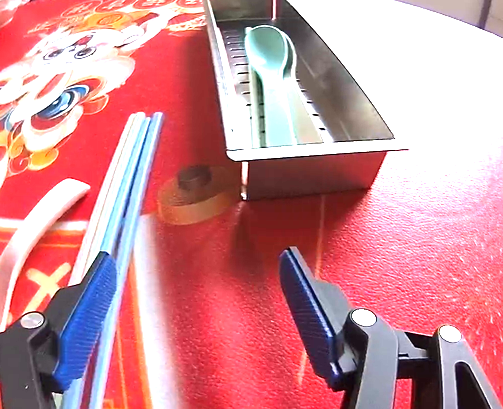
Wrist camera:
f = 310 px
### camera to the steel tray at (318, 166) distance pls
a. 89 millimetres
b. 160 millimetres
b.

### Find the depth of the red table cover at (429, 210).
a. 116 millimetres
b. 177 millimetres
b.

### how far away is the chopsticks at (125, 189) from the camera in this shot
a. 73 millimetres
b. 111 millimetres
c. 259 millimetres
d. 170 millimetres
d.

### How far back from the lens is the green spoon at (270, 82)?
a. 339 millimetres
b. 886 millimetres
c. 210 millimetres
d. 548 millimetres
c.

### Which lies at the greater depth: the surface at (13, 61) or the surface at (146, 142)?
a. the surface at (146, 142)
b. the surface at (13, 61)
b.

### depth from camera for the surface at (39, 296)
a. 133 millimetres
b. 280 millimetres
a.

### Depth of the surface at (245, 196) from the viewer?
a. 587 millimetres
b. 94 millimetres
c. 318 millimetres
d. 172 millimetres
d.

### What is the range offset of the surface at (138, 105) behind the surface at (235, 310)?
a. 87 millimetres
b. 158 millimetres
a.

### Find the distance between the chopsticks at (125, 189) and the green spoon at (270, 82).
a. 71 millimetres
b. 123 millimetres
b.

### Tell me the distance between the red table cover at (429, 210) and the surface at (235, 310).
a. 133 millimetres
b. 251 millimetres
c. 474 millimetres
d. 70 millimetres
a.

